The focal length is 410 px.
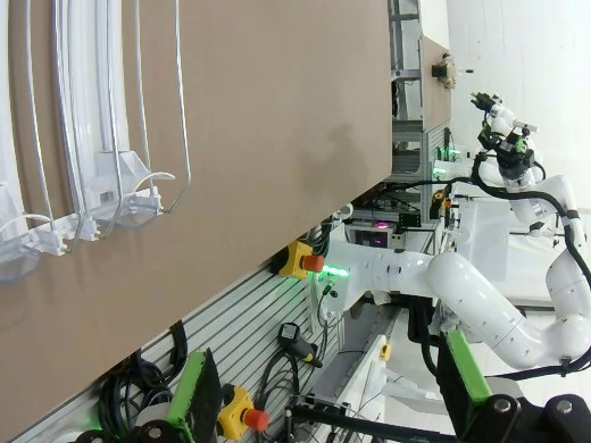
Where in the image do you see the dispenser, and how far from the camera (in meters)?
(85, 102), 0.306 meters

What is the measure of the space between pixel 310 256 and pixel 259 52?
0.464m

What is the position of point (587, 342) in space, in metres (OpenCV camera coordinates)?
(0.651, 0.268, 0.730)

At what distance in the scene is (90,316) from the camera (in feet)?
1.099

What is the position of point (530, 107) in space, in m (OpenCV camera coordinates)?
(2.596, -1.304, 3.951)

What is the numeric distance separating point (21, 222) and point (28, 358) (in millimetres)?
112

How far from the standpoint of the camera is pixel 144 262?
15.49 inches

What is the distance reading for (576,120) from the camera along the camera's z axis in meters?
3.710

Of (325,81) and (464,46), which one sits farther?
(464,46)

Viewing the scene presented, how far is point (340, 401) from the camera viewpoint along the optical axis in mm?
1040

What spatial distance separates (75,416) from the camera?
446mm

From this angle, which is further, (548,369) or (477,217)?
(477,217)

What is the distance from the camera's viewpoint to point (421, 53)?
7.636 feet

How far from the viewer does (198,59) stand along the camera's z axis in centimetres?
43.0

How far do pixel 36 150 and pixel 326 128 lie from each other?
1.821 ft

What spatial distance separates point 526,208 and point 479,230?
5.910ft

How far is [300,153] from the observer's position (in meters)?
0.665

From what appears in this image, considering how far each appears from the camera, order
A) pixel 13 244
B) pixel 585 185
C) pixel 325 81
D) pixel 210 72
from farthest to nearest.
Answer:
pixel 585 185 > pixel 325 81 > pixel 210 72 > pixel 13 244
